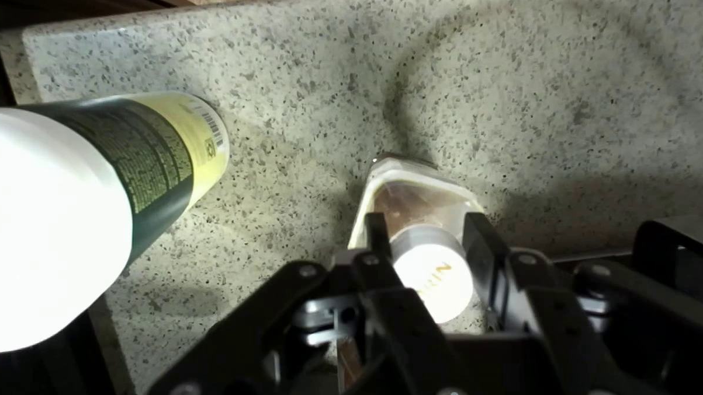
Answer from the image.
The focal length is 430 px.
<question>Depth order question: does point x=247, y=366 come after point x=322, y=143 going away from the camera?</question>
<answer>No.</answer>
<question>What distance is point x=568, y=176 from the camera at? (in cm)</question>
<answer>37.2</answer>
<question>What's the z-distance of point x=671, y=7 from the camera? (in cm)</question>
<answer>33.7</answer>
<question>Tell me if point x=96, y=63 is beyond 68 centimeters from the camera.</question>
<answer>No.</answer>
<question>Find out if point x=122, y=356 is farther than 90 centimeters from the camera</question>
<answer>No.</answer>
